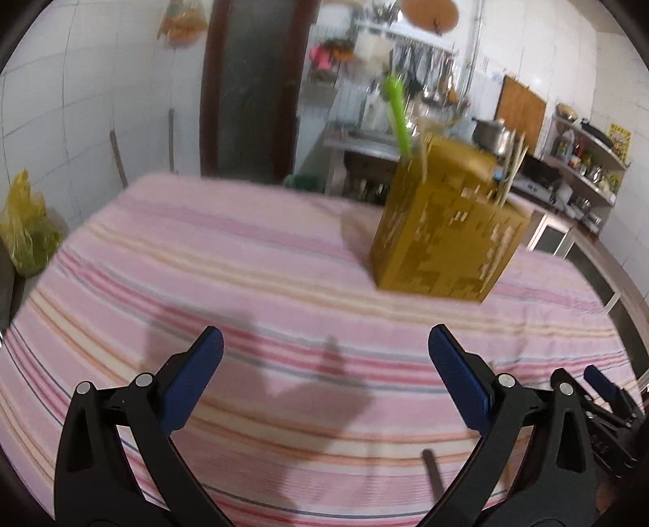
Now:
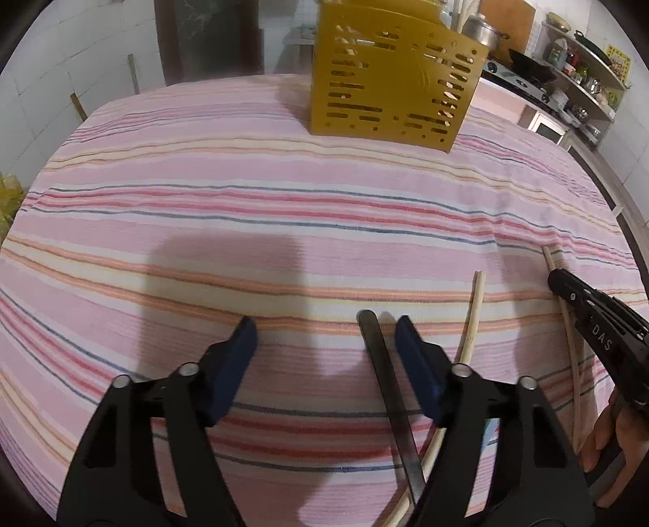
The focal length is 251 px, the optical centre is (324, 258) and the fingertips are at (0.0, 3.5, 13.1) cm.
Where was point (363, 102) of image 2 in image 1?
[427, 269]
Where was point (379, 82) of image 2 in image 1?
[443, 255]
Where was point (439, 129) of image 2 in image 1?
[478, 289]
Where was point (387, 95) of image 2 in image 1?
[446, 265]
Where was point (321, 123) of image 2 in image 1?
[389, 283]
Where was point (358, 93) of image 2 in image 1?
[425, 262]
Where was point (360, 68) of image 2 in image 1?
[433, 244]
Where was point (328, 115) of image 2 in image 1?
[397, 279]
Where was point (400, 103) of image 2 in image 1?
[455, 270]
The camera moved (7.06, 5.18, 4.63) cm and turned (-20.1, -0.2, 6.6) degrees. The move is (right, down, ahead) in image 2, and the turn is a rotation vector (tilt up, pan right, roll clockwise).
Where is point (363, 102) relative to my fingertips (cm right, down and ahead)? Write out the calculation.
Same point in image 1: (427, 269)
Lens distortion: large, but it mostly cancels out here
Corrected for the turn = (427, 269) rotated by (20.1, 0.2, -6.6) degrees = (429, 165)
Shift in x = 429 - 363 = 66 px
Pixels from centre = 429 - 324 = 105 px
Depth = (focal length · move right - pixels from centre · move ahead) / shift = (251 · 7.06 - 105 · 4.63) / 66 = (1772.06 - 486.15) / 66 = 1285.91 / 66 = 19.5 cm
Right of the camera ≈ 3.6 cm
Down from the camera ≈ -14.3 cm
Offset = (right, down, depth) - fingertips = (3.6, -14.3, 19.5) - (0.0, 3.5, 13.1) = (3.6, -17.8, 6.4) cm
Between the fingers? no
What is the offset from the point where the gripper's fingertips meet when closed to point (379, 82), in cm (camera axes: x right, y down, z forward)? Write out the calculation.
Same point in image 1: (443, 255)
Lens distortion: large, but it mostly cancels out here
Corrected for the turn = (443, 255) rotated by (20.1, 0.2, -6.6) degrees = (447, 147)
Shift in x = 447 - 379 = 68 px
Pixels from centre = 447 - 324 = 123 px
Depth = (focal length · move right - pixels from centre · move ahead) / shift = (251 · 7.06 - 123 · 4.63) / 68 = (1772.06 - 569.49) / 68 = 1202.57 / 68 = 17.7 cm
Right of the camera ≈ 4.8 cm
Down from the camera ≈ -15.4 cm
Offset = (right, down, depth) - fingertips = (4.8, -15.4, 17.7) - (0.0, 3.5, 13.1) = (4.8, -18.9, 4.6) cm
Between the fingers? no
